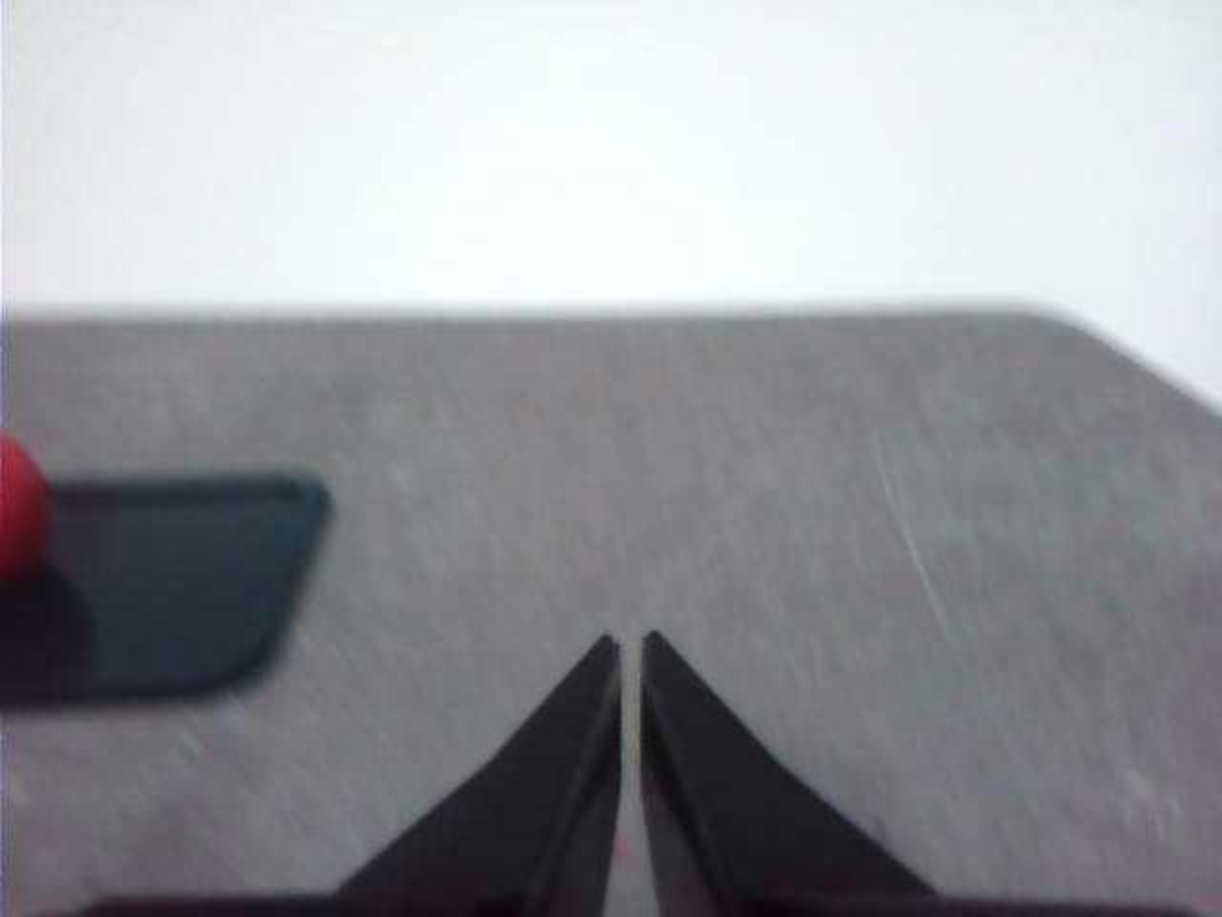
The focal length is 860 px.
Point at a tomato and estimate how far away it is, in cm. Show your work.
Location: (14, 505)
Edge pixels: (24, 447), (24, 572)
Size in the image = 572 − 447 = 125 px
Real size ≈ 5.3 cm
Distance from the camera = focal length × real size / size in the image = 860 × 5.3 / 125 = 36.5 cm
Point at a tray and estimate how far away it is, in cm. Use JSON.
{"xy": [161, 583], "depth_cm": 38.9}
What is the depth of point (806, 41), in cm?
65.8
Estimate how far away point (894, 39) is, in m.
0.660
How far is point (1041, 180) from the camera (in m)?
0.719
